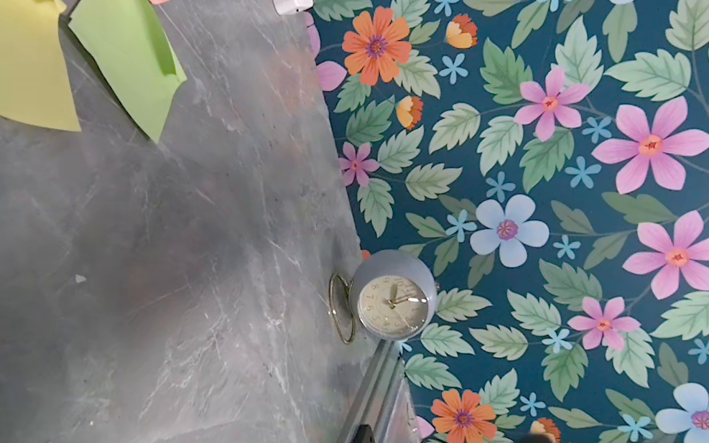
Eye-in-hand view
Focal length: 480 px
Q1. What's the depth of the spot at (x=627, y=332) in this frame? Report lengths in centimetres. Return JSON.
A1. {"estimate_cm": 65.9}

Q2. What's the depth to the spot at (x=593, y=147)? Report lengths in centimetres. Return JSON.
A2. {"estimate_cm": 62.4}

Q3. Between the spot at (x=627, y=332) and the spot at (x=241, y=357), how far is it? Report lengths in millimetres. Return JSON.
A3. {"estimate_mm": 532}

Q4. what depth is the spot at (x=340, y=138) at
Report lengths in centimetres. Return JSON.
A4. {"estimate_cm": 68.7}

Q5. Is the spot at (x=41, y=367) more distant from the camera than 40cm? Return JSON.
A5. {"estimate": false}

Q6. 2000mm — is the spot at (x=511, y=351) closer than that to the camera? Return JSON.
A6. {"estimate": true}

